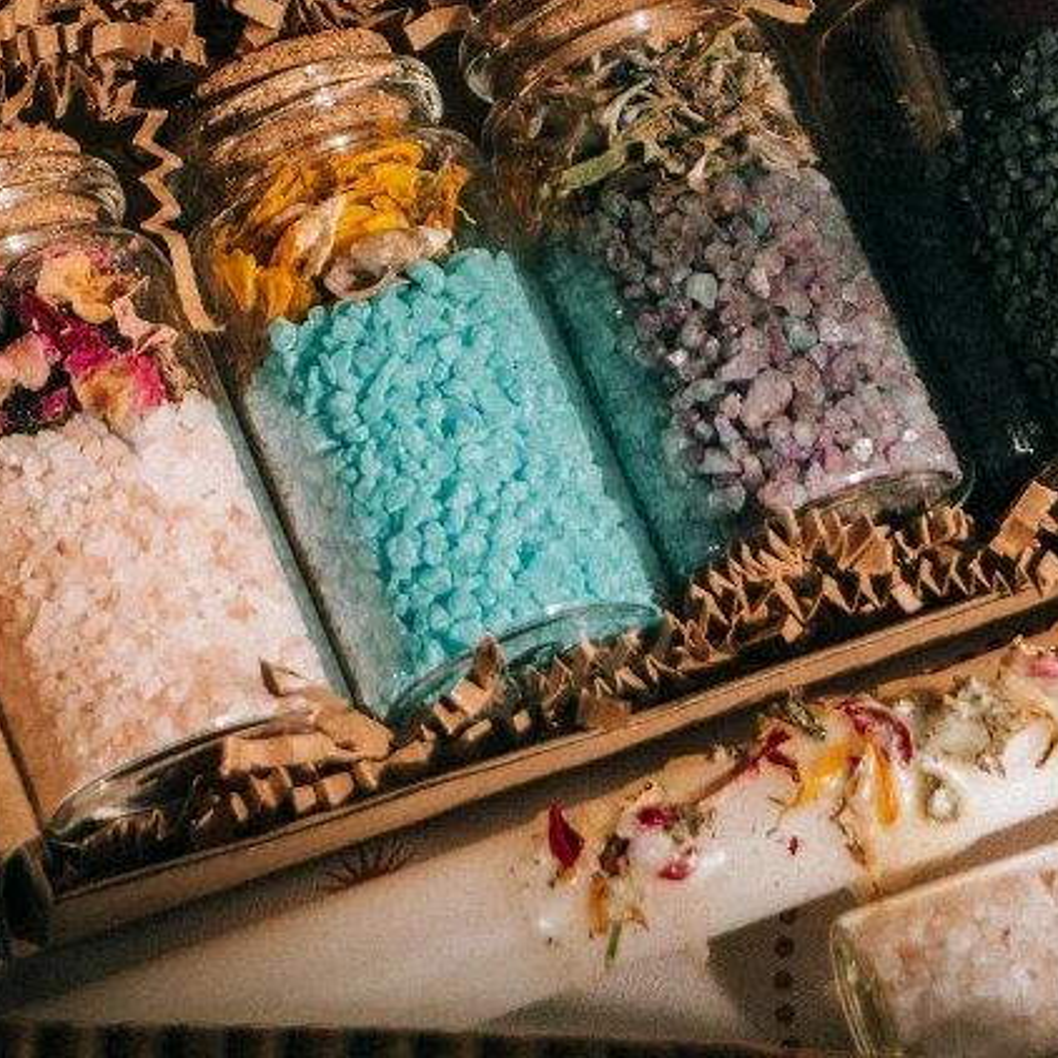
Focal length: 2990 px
The breadth of the jar of blue salt seen at (402, 372) is about 45 mm.
The range from the camera to the jar of black salt seen at (1024, 169) is 437 mm.
Judging from the image, the jar of blue salt seen at (402, 372) is about 96 mm long.
